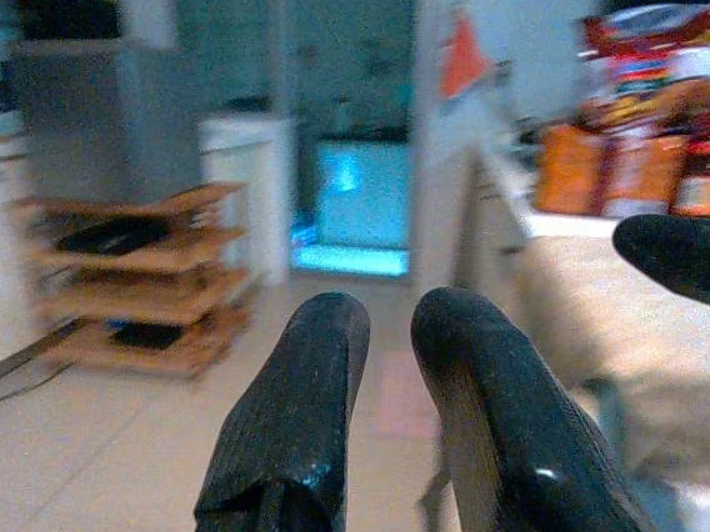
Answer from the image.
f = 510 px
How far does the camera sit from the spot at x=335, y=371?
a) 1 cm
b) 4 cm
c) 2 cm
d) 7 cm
d

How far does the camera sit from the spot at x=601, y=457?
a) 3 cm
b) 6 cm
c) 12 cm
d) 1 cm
b

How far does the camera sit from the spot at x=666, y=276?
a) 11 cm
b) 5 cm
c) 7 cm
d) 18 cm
d

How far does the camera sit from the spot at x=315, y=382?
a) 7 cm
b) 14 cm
a

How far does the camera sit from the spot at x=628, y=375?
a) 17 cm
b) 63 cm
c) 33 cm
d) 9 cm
c

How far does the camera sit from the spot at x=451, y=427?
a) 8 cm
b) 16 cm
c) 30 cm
a

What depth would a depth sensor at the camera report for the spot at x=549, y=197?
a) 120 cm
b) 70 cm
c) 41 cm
b

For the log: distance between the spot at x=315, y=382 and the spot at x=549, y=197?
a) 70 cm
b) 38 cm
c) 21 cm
a

